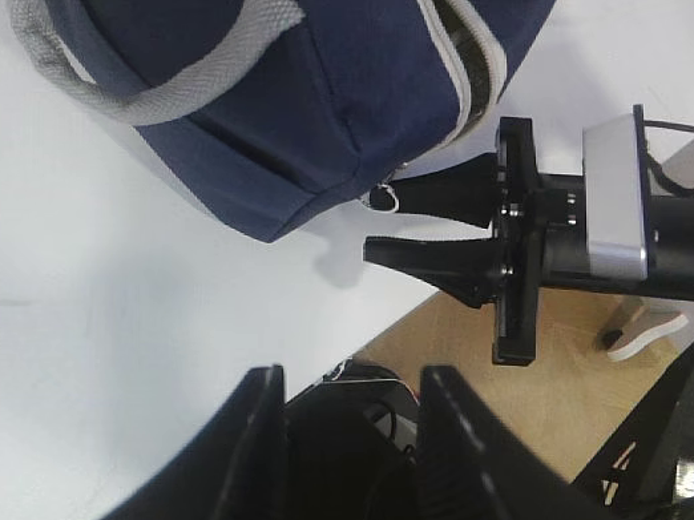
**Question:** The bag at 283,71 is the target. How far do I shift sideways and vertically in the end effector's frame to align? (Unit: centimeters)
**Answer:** left by 2.5 cm; up by 4.8 cm

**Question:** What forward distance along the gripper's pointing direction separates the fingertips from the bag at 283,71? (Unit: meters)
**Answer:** 0.146 m

